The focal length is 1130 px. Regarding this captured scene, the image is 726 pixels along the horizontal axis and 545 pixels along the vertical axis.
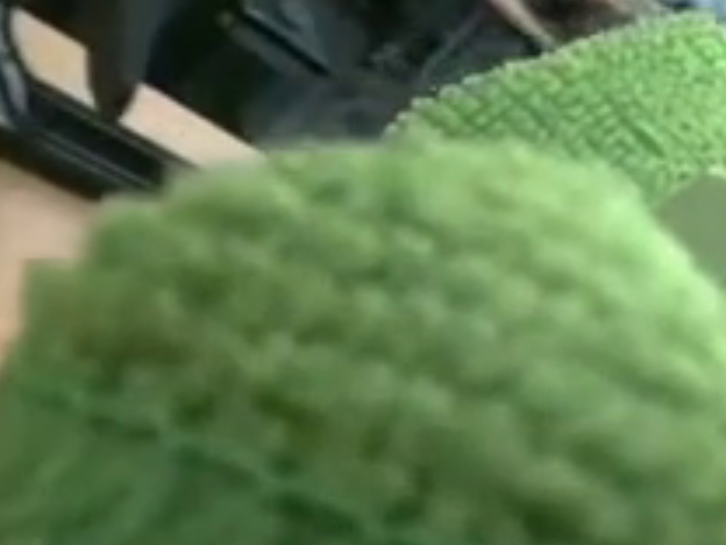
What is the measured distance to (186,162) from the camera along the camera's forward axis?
2.617 ft

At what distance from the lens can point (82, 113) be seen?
73.1cm

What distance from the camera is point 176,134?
82.3 centimetres

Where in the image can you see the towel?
[595, 469]

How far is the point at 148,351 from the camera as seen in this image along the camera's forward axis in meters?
0.064

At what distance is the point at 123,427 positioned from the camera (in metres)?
0.063

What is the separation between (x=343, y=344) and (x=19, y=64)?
2.196ft

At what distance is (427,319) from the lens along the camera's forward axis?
6.0 cm

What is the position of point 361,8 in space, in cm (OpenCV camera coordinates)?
(0.8, -95.2, 418.5)

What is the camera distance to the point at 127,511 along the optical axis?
6.2 centimetres

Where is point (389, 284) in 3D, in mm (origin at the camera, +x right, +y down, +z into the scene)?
(2, 1, 62)

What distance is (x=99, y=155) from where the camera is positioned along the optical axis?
71.4cm

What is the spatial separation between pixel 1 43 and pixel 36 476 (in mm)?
654
